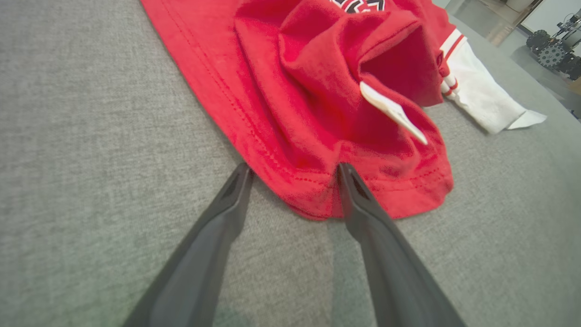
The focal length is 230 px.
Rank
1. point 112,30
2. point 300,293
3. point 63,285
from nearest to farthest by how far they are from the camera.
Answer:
1. point 63,285
2. point 300,293
3. point 112,30

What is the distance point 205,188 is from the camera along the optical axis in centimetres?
7.8

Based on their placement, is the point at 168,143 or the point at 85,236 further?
the point at 168,143

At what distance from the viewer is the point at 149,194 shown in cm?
7.2

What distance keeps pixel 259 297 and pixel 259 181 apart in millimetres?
39

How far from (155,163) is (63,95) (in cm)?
4.2

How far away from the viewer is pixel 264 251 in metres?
0.077

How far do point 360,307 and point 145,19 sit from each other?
0.154 meters

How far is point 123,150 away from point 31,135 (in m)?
0.027

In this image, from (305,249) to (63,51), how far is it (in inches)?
4.75

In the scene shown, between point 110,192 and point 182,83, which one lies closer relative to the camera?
point 110,192

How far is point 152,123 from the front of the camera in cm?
8.3

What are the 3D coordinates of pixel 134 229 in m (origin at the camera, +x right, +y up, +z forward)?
(-0.045, -0.019, 0.066)

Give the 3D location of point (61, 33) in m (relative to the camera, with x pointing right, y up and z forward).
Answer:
(-0.095, 0.054, 0.087)

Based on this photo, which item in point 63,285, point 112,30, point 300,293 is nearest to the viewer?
point 63,285

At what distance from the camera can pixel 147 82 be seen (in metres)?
0.090

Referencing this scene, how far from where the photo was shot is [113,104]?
0.081m

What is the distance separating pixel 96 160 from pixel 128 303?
0.044 m

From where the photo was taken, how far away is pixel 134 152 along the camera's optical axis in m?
0.076

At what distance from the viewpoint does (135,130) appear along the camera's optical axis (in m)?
0.079

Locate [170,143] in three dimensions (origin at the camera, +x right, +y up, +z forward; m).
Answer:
(-0.043, 0.007, 0.082)

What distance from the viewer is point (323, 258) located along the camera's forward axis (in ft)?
0.270
